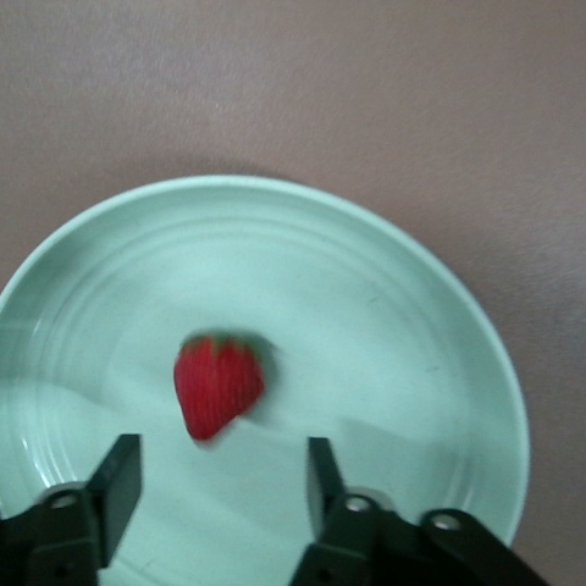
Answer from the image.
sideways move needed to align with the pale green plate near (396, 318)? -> Right 61 mm.
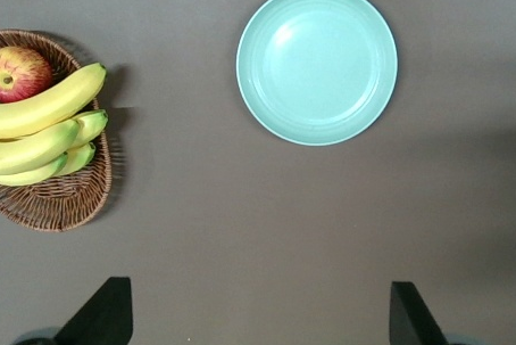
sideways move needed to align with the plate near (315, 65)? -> Right 44 mm.
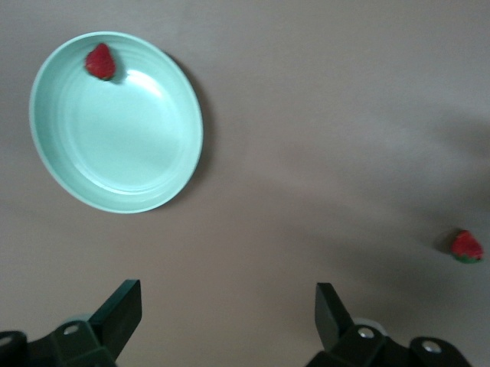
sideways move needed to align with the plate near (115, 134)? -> Left 148 mm.
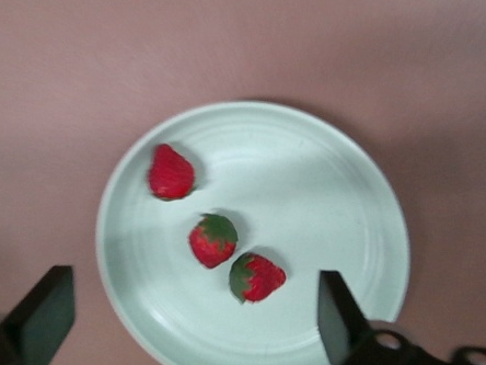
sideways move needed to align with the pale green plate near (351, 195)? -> Right 92 mm.
